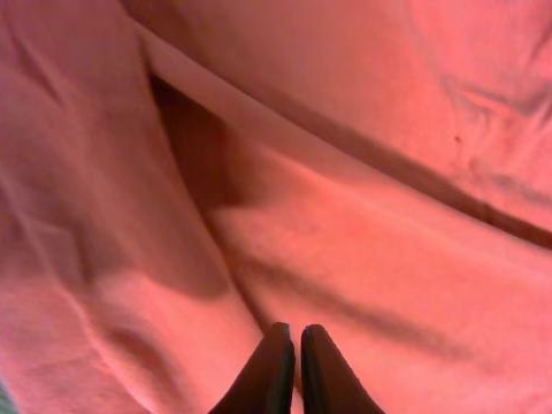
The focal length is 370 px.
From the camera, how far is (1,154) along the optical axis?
0.362 ft

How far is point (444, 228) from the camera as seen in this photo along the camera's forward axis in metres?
0.163

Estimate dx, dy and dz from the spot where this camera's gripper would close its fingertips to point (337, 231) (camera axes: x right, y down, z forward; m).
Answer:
(0.020, -0.025, 0.054)

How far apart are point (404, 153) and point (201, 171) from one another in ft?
0.277

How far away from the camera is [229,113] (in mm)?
133

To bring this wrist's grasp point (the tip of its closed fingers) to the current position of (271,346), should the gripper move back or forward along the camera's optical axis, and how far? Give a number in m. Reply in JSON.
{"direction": "back", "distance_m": 0.017}

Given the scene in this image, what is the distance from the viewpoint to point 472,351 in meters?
0.170

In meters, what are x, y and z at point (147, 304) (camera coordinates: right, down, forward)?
(-0.040, 0.030, 0.118)

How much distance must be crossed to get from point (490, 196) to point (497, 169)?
0.043 feet

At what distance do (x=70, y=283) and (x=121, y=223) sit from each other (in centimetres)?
2.4

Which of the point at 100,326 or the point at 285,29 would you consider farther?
the point at 285,29

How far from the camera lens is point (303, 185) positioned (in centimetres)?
14.5

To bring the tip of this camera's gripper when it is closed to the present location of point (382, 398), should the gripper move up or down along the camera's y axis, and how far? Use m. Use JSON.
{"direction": "down", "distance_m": 0.047}

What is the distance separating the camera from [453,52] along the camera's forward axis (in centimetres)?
16.2

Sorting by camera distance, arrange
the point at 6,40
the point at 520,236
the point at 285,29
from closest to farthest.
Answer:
the point at 6,40 → the point at 285,29 → the point at 520,236

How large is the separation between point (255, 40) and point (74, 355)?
12.3 cm

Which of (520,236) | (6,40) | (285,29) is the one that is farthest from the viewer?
(520,236)

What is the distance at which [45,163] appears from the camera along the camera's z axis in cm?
11.2

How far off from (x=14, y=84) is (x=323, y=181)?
103 mm

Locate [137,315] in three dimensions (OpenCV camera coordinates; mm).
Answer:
(-43, 34, 118)

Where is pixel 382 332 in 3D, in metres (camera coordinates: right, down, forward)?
(0.045, 0.053, 0.156)

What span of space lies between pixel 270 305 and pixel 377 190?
6.3 centimetres

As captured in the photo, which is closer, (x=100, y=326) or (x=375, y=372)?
(x=100, y=326)

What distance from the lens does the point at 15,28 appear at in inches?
4.23

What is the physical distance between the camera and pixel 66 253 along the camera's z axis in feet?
0.379

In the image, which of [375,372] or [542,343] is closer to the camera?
[375,372]

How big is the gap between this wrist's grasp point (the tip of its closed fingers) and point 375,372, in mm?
79
